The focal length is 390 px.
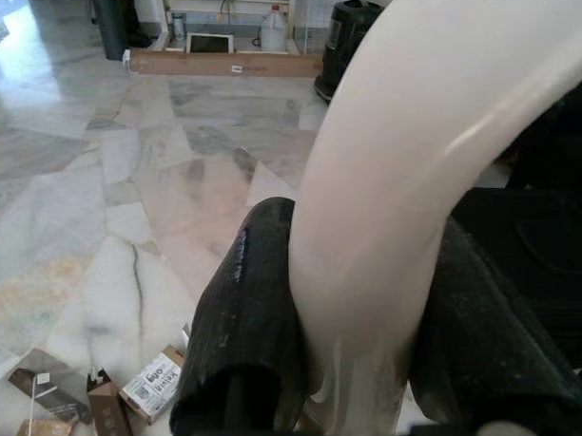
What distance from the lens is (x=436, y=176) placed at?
76 mm

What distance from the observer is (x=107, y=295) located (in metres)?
0.885

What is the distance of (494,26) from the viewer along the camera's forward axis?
68mm

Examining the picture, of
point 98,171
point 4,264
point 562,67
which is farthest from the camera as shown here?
point 98,171

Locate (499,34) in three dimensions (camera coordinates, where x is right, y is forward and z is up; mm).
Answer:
(37, 67, 32)

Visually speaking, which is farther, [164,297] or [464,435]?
[164,297]

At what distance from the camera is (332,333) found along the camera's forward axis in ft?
0.200

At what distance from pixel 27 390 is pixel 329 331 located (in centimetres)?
86.0

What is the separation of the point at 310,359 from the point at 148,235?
1.038m

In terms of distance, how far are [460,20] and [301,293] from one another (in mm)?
57

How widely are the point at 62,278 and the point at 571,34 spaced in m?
1.048

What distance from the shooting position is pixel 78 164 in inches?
49.05

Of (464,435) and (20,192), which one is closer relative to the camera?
(464,435)

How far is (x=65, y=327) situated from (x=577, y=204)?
1.211 m

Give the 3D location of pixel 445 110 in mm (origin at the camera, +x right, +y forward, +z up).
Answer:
(29, 72, 20)

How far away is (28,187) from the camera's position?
1148 mm

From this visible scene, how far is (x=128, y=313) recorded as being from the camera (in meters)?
0.853

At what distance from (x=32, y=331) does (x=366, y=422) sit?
948 millimetres

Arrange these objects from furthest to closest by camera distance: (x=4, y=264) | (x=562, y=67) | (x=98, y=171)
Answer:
(x=98, y=171) → (x=4, y=264) → (x=562, y=67)

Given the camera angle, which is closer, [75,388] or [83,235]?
[75,388]

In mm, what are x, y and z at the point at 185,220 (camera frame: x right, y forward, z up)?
(-294, 1078, -8)

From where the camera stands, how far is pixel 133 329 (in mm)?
827

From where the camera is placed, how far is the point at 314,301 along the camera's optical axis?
61mm
